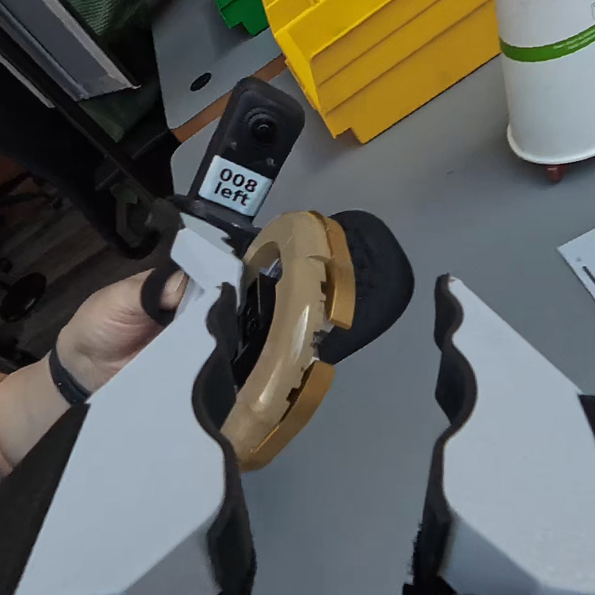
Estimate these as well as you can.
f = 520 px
Operator: Out of the upturned white paper cup at pixel <566, 43> and the yellow bin at pixel <392, 9>, which one is the farther away?
Robot: the yellow bin
Operator: Out of point <423, 135> and point <453, 344>, which one is the farther away?
Robot: point <423, 135>
Operator: Out of point <151, 102> and point <548, 333>, which one is the farther away?
Robot: point <151, 102>
Operator: Out of point <487, 321> and point <536, 180>, which one is the farther away?
Robot: point <536, 180>
Operator: How far is the upturned white paper cup at pixel <566, 43> away from the yellow bin at pixel <392, 9>? No need to be exact.
Robot: 16 cm
Operator: depth of point <443, 293>
No need to be exact.
Robot: 12 cm
